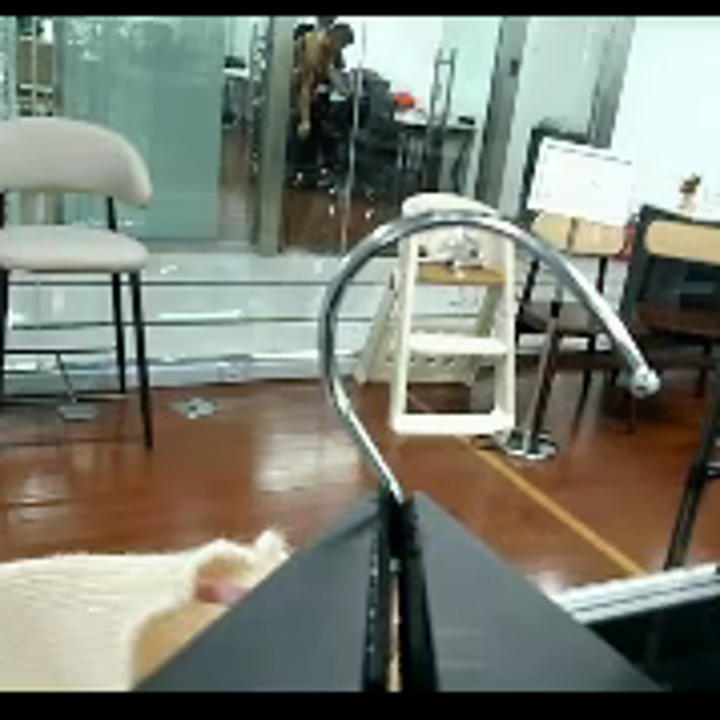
Does the camera see point (x=456, y=323) at a greater distance than point (x=637, y=641)? Answer: yes
Point (x=637, y=641) to point (x=251, y=347), how far? No need to be exact. Write numbers in words. Answer: eight feet
Let me know whether point (x=673, y=70) is farther from the camera than 7 feet. Answer: yes
How much extra distance from the camera does point (x=251, y=347) have compared with point (x=54, y=130)? No need to be exact. Write numbers in words. Answer: three feet
